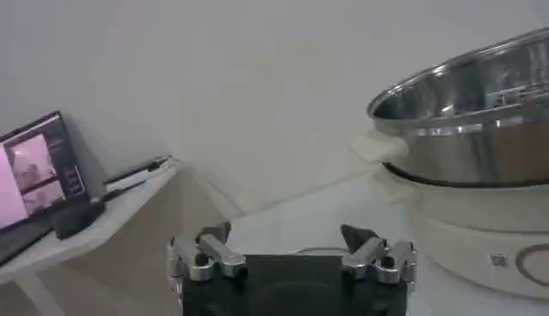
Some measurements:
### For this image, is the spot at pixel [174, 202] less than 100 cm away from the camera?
Yes

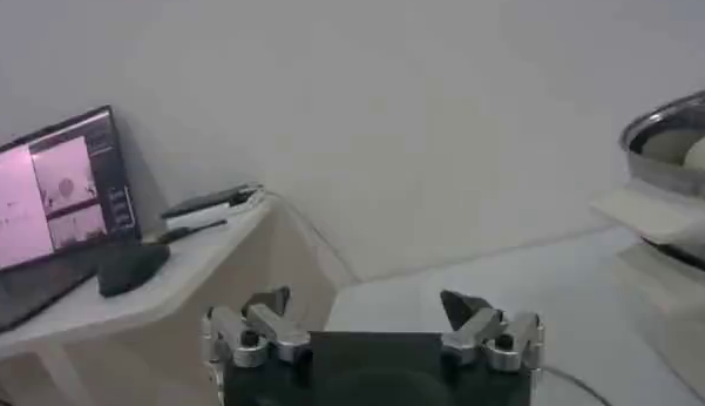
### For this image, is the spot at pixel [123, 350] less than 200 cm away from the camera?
Yes

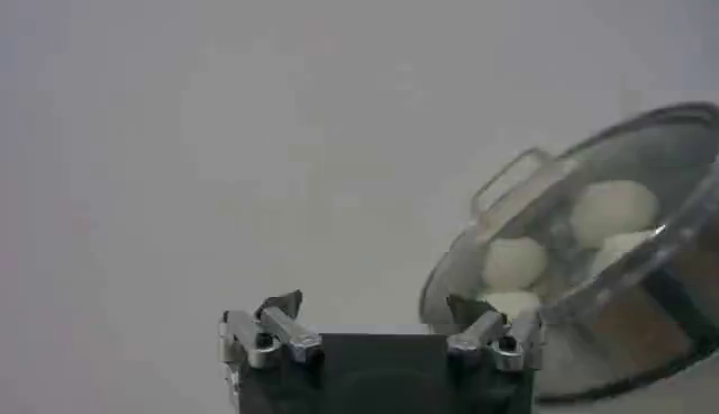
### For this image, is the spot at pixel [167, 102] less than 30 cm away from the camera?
No

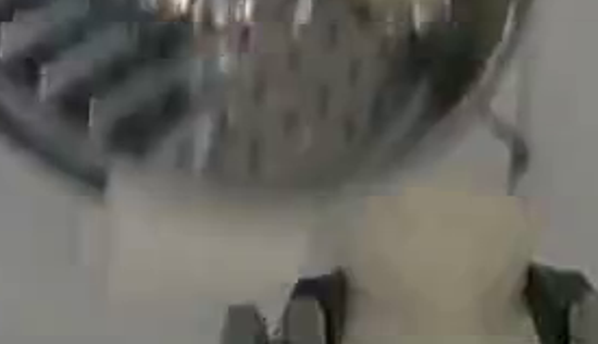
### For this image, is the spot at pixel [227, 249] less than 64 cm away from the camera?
Yes

